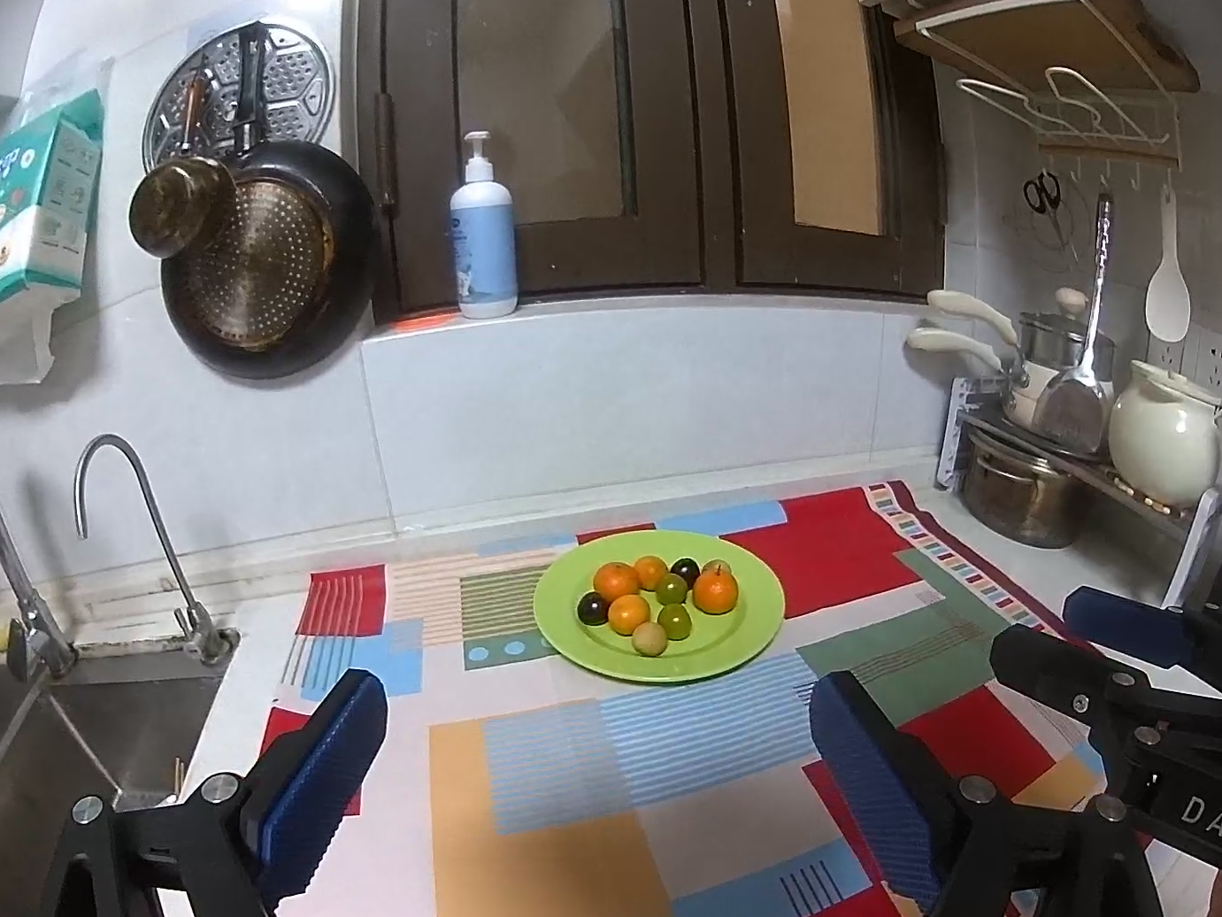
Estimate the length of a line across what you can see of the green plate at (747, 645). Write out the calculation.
True size: about 21.7 cm
Edges: (534, 606), (785, 606)
Size in the image = 785 - 534 = 251 px
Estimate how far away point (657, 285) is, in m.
0.561
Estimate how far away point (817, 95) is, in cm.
48.5
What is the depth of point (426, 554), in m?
0.549
